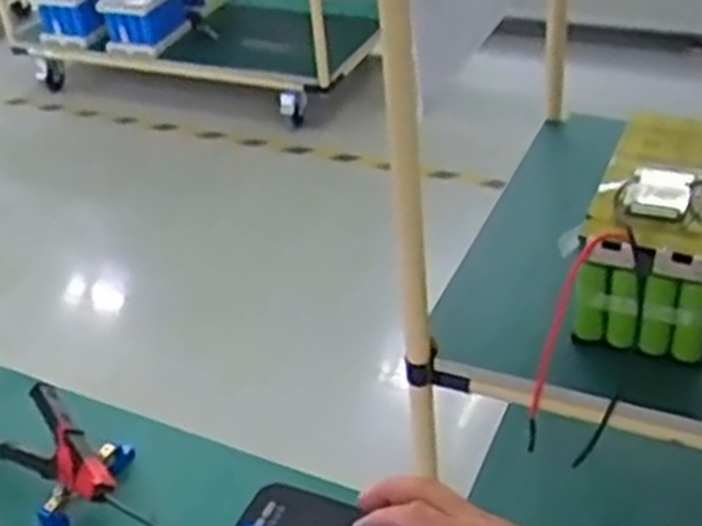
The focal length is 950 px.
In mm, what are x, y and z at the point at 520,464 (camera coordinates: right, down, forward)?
(197, 234, 1104)

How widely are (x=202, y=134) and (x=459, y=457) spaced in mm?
1353

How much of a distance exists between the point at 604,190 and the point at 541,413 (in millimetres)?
251

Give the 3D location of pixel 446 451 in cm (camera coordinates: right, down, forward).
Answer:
(19.9, 39.4, 198.7)

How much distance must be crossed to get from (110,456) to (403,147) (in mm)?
375

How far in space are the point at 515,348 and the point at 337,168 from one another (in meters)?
1.576

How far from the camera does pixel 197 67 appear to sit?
283.4cm

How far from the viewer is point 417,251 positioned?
967 millimetres

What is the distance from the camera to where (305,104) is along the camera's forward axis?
9.253ft

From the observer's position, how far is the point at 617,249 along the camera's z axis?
37.60 inches

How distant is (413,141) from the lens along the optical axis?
86.0 centimetres

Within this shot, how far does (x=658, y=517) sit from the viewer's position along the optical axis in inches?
43.00

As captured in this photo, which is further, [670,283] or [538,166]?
[538,166]

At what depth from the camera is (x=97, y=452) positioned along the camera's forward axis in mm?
690

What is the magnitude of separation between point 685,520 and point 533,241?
1.327 feet

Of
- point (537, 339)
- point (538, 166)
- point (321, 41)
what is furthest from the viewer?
point (321, 41)

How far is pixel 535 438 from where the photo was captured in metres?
1.063

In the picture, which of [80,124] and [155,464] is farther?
[80,124]

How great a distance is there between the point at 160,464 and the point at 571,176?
0.869 m

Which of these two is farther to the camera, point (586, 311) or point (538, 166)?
point (538, 166)

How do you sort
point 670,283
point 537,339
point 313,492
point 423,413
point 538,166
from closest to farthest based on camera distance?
point 313,492
point 670,283
point 423,413
point 537,339
point 538,166

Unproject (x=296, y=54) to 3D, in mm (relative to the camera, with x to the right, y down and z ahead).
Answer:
(-166, -633, 2881)

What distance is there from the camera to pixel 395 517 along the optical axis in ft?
1.922
